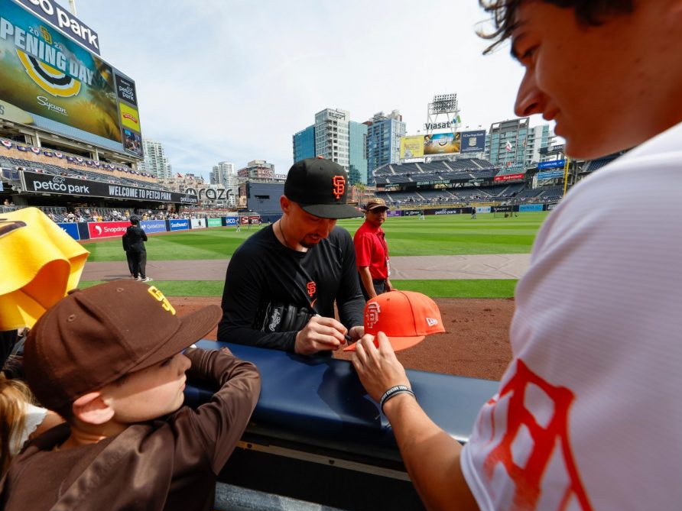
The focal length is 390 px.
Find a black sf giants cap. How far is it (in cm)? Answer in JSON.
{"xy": [319, 189], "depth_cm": 94.3}
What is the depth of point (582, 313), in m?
0.394
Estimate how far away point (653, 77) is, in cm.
46.1
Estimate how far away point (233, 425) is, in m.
0.622
